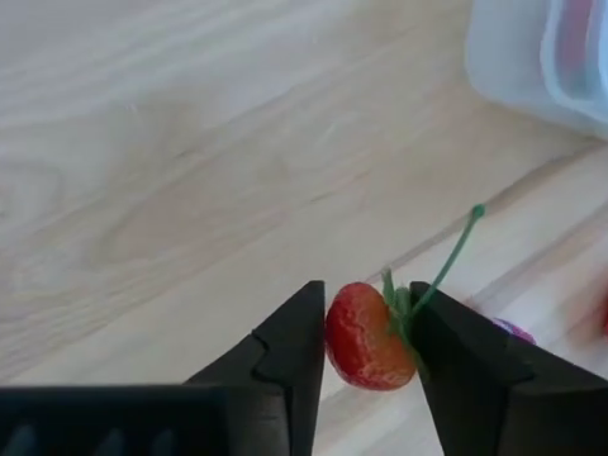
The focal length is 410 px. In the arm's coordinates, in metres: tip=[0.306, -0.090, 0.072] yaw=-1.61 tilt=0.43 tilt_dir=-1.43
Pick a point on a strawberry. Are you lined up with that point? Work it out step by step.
Strawberry: at (374, 359)
Where the gripper would land: (371, 302)
Error right in the picture ≈ -0.009 m
Error up in the picture ≈ -0.004 m
Picture right, in the arm's axes = (cos(yaw), sin(yaw)) = (cos(-1.61), sin(-1.61)) = (-0.039, -0.999)
Picture up, in the arm's axes = (-sin(yaw), cos(yaw)) = (0.999, -0.039)
Move = error right × picture right + error up × picture up = -0.009 × (-0.039, -0.999) + (-0.004) × (0.999, -0.039) = (-0.004, 0.009) m
Goal = tip + move = (0.306, -0.090) + (-0.004, 0.009) = (0.302, -0.081) m
Distance to move = √((-0.004)² + 0.009²) = 0.010 m
Lined up (within 0.02 m)? 0.010 < 0.02, so yes
